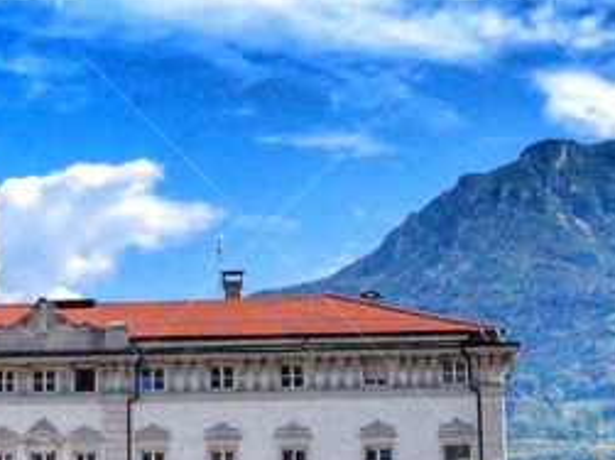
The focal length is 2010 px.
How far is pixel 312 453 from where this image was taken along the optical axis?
59806 mm

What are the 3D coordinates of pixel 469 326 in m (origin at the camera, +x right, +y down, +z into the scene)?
(4.64, 2.85, 60.40)

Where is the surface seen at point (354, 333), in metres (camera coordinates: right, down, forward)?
(1.33, 3.07, 60.15)

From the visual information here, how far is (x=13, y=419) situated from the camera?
59985mm

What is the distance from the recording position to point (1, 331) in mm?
60335

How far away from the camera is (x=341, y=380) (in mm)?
60159

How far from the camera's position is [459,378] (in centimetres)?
6023

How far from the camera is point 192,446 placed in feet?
197

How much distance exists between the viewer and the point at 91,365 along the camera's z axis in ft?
198

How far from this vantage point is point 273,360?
6029cm

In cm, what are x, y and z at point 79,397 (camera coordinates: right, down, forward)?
(-678, 504, 6019)

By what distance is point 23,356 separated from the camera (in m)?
60.0
